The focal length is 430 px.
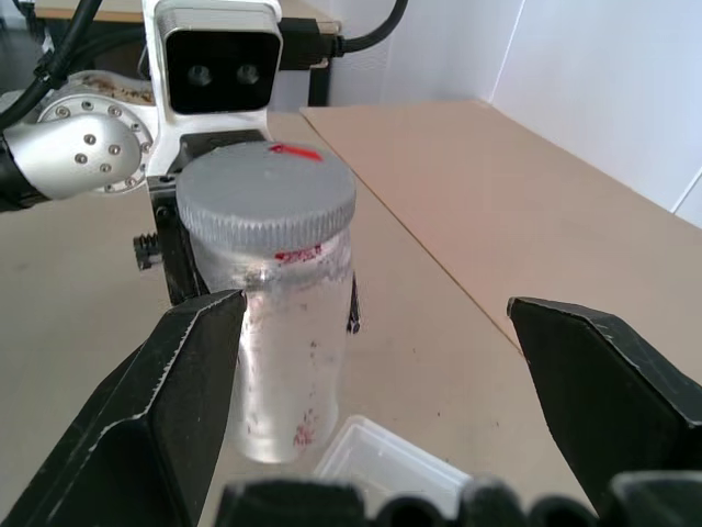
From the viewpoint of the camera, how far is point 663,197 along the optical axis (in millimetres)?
590

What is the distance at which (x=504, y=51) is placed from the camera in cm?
77.8

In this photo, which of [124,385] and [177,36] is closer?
[124,385]

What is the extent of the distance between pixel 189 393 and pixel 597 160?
2.440 ft

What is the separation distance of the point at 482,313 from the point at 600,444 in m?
0.324

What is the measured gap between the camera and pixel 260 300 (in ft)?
0.413

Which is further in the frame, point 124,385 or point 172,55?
point 172,55

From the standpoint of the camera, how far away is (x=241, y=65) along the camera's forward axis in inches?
6.31

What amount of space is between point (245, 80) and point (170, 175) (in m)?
0.051

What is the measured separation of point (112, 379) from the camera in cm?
6.2

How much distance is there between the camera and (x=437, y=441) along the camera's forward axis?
0.274 meters

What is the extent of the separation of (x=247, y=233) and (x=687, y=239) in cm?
63.5

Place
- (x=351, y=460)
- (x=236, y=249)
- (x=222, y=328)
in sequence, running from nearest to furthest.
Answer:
(x=222, y=328), (x=236, y=249), (x=351, y=460)

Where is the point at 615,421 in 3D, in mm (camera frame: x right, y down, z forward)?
(43, 25, 68)

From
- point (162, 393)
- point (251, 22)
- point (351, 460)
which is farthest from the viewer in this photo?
point (351, 460)

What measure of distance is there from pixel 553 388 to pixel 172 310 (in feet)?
0.243

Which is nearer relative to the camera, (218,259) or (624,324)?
(624,324)

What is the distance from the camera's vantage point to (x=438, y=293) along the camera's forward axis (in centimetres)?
39.9

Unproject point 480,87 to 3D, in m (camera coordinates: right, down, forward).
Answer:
(0.260, -0.341, 0.834)

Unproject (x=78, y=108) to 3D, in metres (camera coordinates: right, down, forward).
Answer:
(-0.134, -0.078, 0.214)

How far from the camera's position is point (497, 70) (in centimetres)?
79.7

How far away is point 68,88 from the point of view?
212mm

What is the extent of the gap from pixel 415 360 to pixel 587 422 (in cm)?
26.0
